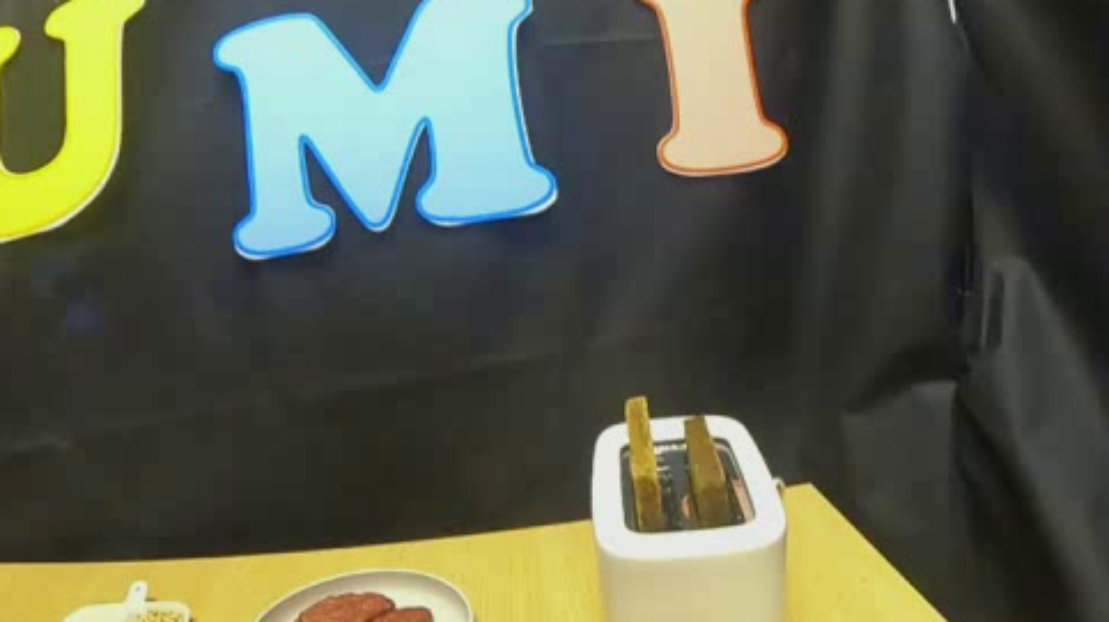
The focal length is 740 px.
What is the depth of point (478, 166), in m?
0.763
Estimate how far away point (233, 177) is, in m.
0.704
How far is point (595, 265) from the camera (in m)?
0.826
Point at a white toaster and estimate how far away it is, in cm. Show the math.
Location: (683, 581)
Edges: (601, 571), (784, 553)
Apparent size = √((784 - 601)² + (571 - 553)²) = 184 px
Physical size ≈ 11.3 cm
Distance from the camera = focal length × physical size / apparent size = 740 × 11.3 / 184 = 45.4 cm
